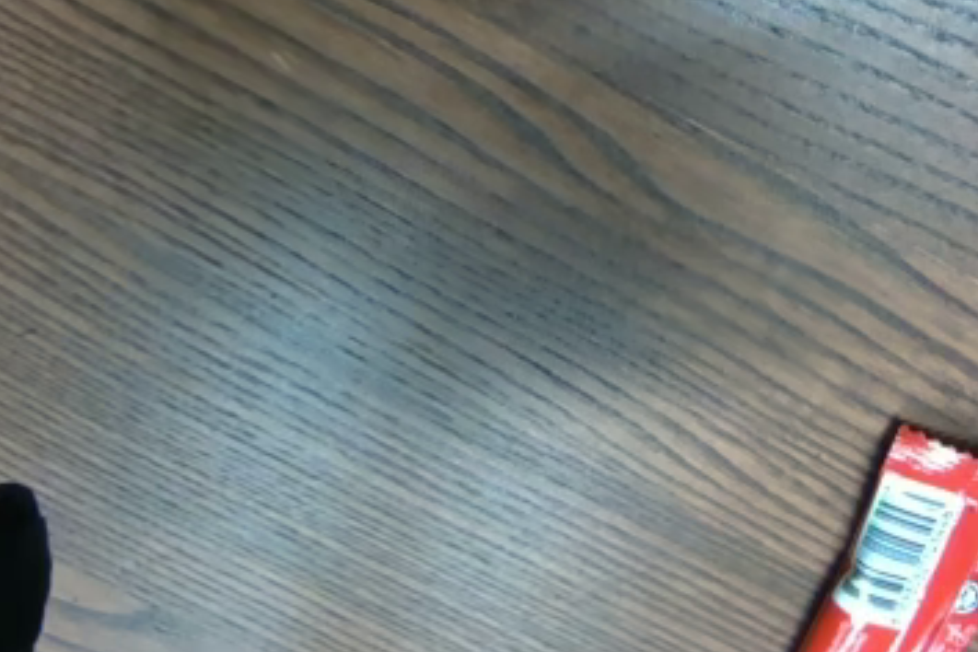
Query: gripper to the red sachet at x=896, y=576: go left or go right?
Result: right
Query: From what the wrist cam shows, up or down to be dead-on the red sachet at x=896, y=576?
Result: down
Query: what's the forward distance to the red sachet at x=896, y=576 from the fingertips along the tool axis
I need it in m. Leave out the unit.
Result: 0.067
